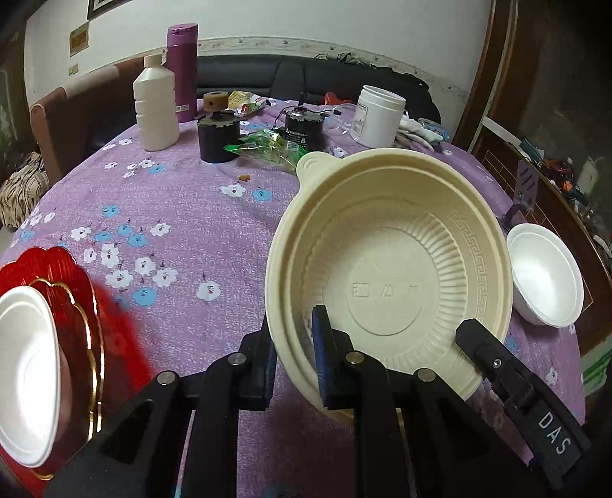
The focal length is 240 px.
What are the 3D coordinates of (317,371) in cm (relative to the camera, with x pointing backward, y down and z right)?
(-8.4, 4.7, 0.9)

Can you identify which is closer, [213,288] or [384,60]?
[213,288]

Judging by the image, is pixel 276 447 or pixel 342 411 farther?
pixel 276 447

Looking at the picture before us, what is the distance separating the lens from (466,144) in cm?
116.2

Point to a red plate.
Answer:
[77, 299]

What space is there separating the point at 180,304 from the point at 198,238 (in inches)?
2.63

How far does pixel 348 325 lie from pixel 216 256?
0.392 feet

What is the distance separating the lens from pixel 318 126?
30.8 centimetres

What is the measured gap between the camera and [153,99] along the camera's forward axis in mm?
247

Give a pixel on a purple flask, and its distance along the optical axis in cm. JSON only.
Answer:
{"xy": [183, 69], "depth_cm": 31.4}

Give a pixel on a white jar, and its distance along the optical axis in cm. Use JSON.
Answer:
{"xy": [379, 117], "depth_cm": 33.5}

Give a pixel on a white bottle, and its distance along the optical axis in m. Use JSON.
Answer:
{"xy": [155, 111], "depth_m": 0.263}

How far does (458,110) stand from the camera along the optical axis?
1.224 m

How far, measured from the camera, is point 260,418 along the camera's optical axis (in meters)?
0.116

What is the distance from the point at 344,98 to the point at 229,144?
1202mm

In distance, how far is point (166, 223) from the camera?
20.7 cm

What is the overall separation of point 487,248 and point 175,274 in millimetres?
225

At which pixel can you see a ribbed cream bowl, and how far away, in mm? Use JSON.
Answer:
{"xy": [386, 284], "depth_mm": 140}

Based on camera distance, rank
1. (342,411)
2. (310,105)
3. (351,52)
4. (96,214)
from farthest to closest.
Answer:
(351,52) > (310,105) > (96,214) > (342,411)

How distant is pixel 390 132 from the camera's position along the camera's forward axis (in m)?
0.358

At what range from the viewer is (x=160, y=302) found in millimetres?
155

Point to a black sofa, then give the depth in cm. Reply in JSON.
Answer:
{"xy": [306, 77], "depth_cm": 107.7}

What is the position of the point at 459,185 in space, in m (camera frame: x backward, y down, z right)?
(-0.112, -0.039, 0.098)
